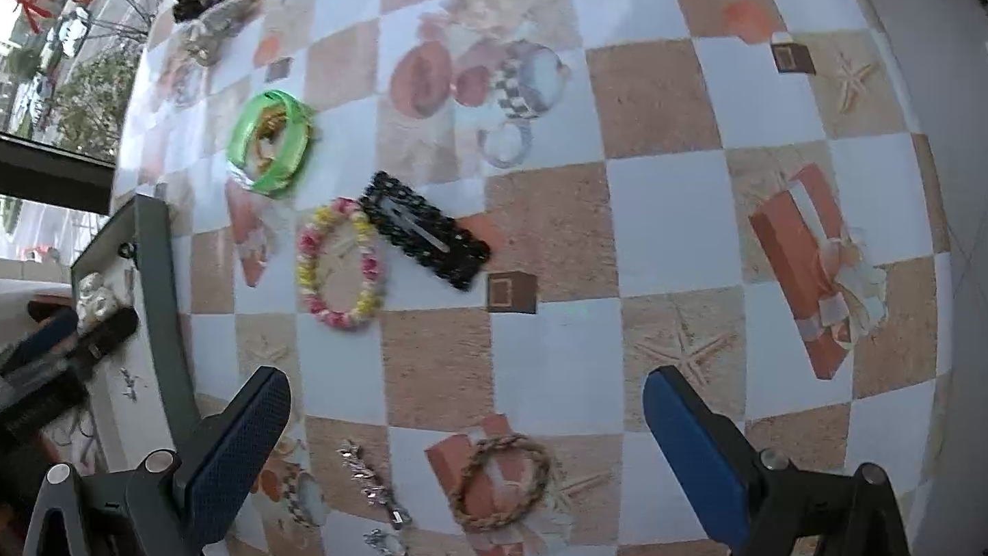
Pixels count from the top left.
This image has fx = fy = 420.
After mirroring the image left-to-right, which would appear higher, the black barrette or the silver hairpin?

the black barrette

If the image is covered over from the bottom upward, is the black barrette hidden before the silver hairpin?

no

